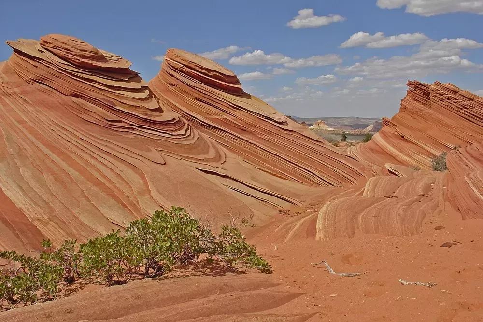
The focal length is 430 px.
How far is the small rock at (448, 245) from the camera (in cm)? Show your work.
Opposite edges: (442, 243), (456, 244)
Physical size ≈ 29.0 cm
Apparent size = √((456 - 442)² + (244 - 243)²) = 14 px
Depth = focal length × physical size / apparent size = 430 × 29.0 / 14 = 890.7 cm
